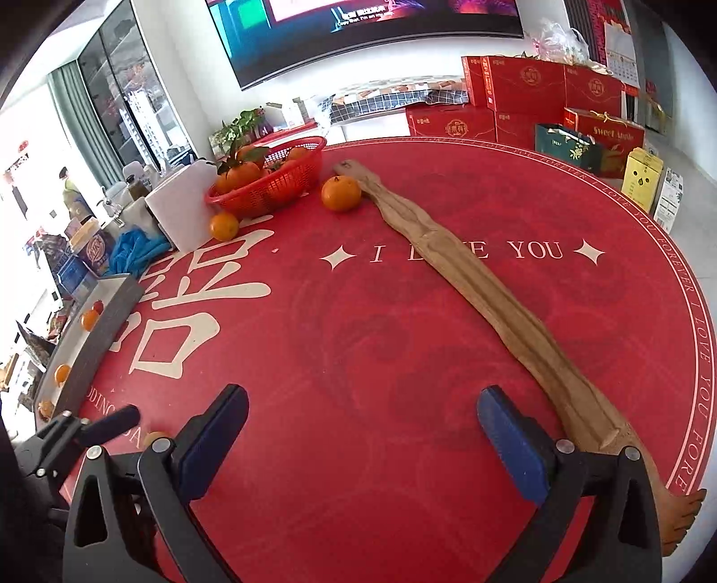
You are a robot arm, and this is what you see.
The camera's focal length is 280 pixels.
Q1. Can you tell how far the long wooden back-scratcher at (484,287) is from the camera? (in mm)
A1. roughly 143 mm

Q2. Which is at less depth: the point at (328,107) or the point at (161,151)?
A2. the point at (328,107)

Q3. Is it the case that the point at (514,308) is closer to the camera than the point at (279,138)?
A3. yes

